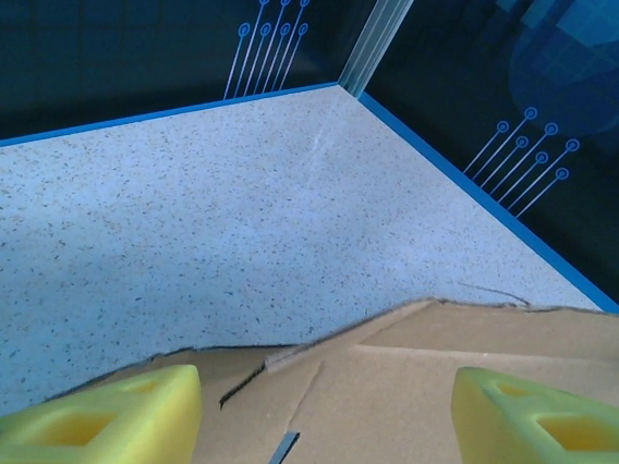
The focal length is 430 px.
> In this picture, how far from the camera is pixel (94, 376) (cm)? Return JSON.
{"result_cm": 27.1}
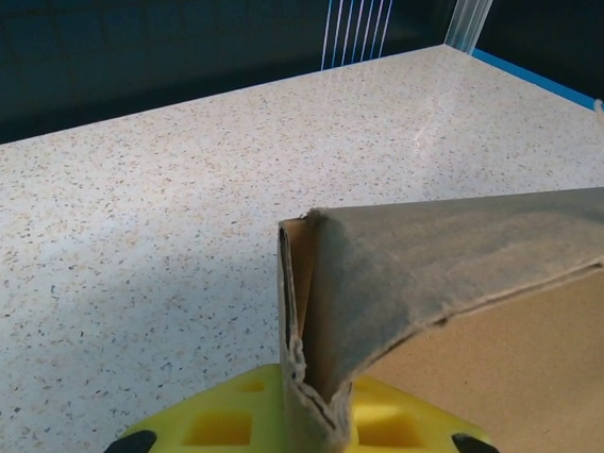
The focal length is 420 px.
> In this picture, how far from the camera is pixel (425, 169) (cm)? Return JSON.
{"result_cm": 38.5}
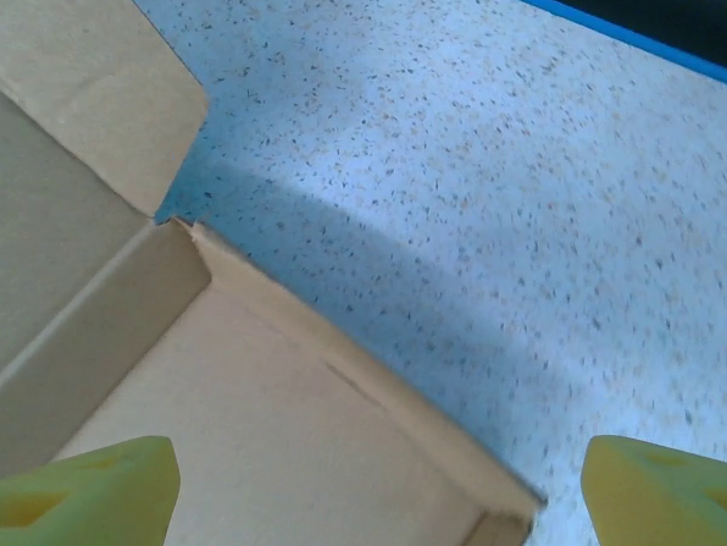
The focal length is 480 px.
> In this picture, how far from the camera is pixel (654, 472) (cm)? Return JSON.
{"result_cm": 7.1}
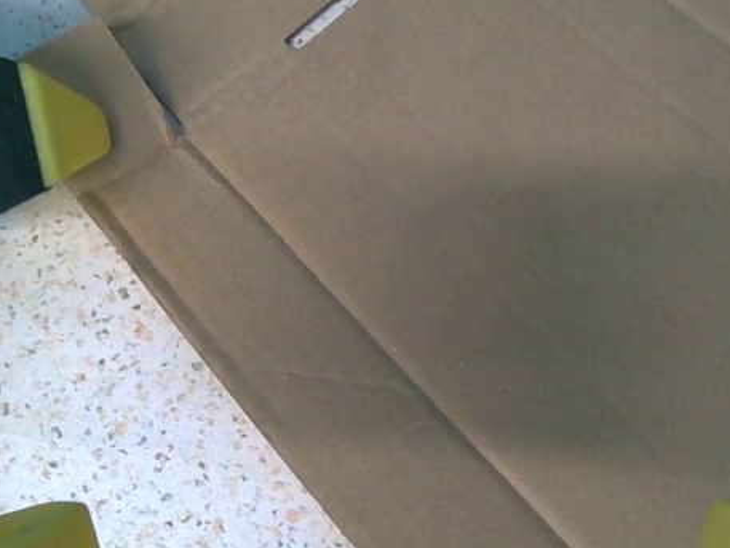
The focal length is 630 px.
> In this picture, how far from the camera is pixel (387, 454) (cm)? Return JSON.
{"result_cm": 19.3}
